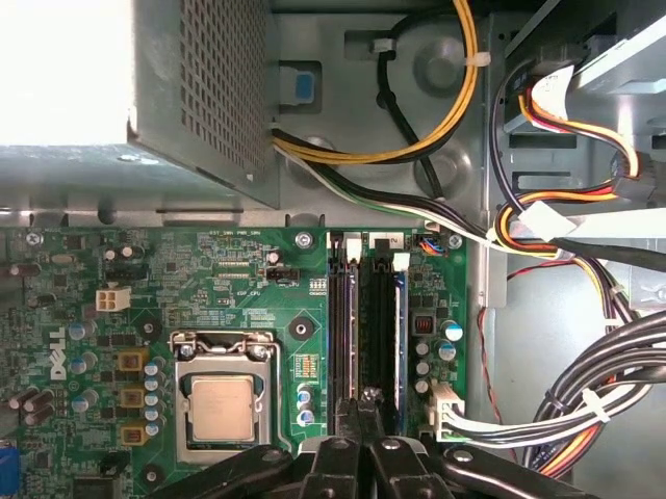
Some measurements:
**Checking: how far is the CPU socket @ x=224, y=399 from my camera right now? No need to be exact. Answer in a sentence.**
The image puts the CPU socket @ x=224, y=399 at a depth of 20 cm.

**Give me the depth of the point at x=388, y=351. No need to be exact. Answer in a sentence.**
The point at x=388, y=351 has a depth from the camera of 19 cm.

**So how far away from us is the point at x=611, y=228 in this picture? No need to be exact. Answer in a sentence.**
From the lens, the point at x=611, y=228 is about 11 cm away.

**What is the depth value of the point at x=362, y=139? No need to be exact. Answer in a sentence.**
The point at x=362, y=139 has a depth from the camera of 21 cm.

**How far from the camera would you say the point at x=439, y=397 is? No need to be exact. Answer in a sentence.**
The z-distance from the camera to the point at x=439, y=397 is 18 cm.

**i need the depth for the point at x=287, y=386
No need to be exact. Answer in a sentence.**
Looking through the camera, the point at x=287, y=386 is about 20 cm away.

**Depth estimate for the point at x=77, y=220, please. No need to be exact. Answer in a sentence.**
Looking through the camera, the point at x=77, y=220 is about 21 cm away.

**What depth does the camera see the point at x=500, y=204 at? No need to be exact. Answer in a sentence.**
The point at x=500, y=204 has a depth from the camera of 20 cm.

